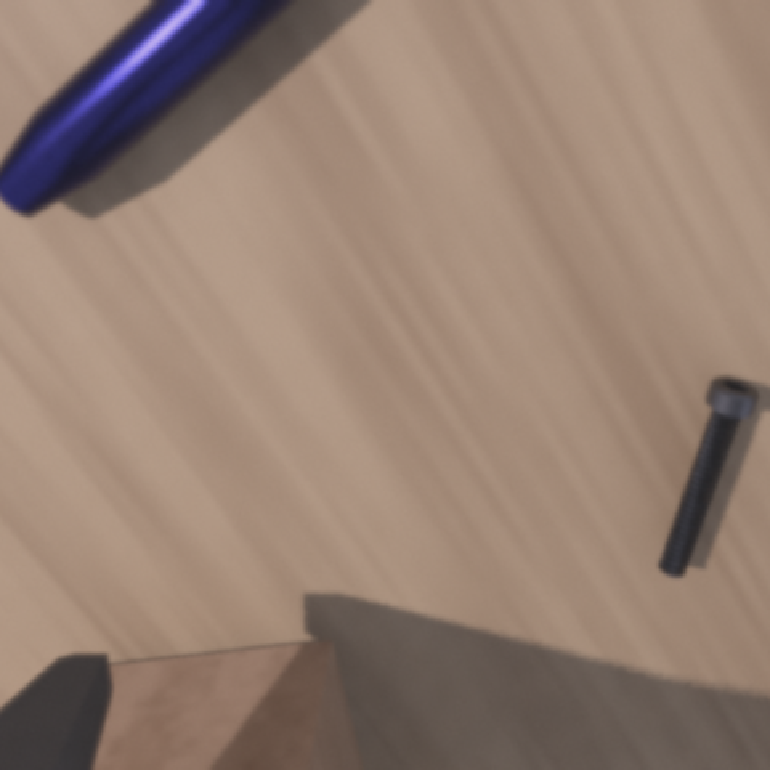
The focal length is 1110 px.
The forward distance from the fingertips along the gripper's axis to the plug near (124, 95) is 0.5 inches.
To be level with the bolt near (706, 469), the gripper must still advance 0.5 inches.
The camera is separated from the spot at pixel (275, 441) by 4.3 inches.
